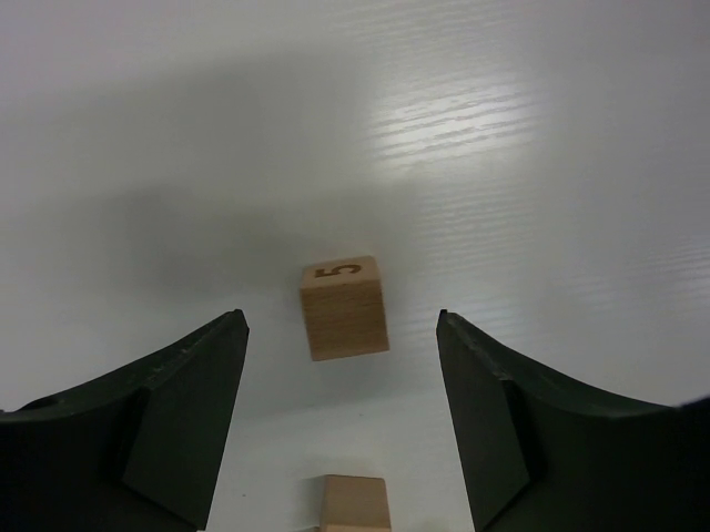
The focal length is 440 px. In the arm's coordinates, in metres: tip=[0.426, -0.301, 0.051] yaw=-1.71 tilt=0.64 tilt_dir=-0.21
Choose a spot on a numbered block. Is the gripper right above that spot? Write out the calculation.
Numbered block: at (341, 290)
Where the gripper would land: (339, 312)
Offset right in the image ≈ 0.001 m
Offset up in the image ≈ 0.008 m
Image right, in the arm's axes = (cos(yaw), sin(yaw)) = (cos(-1.71), sin(-1.71)) = (-0.139, -0.990)
Image up, in the arm's axes = (-sin(yaw), cos(yaw)) = (0.990, -0.139)
Move = offset right · image right + offset up · image up = 0.001 · (-0.139, -0.990) + 0.008 · (0.990, -0.139) = (0.008, -0.002) m
Goal = tip + move = (0.426, -0.301) + (0.008, -0.002) = (0.434, -0.303) m
Length of the move = √(0.008² + (-0.002)²) = 0.008 m
Lined up (within 0.02 m)? 0.008 < 0.02, so yes
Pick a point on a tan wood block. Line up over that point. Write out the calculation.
Tan wood block: at (356, 507)
Where the gripper would land: (339, 312)
Offset right in the image ≈ 0.007 m
Offset up in the image ≈ -0.100 m
Image right, in the arm's axes = (cos(yaw), sin(yaw)) = (cos(-1.71), sin(-1.71)) = (-0.139, -0.990)
Image up, in the arm's axes = (-sin(yaw), cos(yaw)) = (0.990, -0.139)
Move = offset right · image right + offset up · image up = 0.007 · (-0.139, -0.990) + (-0.100) · (0.990, -0.139) = (-0.100, 0.007) m
Goal = tip + move = (0.426, -0.301) + (-0.100, 0.007) = (0.326, -0.294) m
Length of the move = √((-0.100)² + 0.007²) = 0.100 m
Lined up already (within 0.02 m)? 0.100 ≥ 0.02, so no
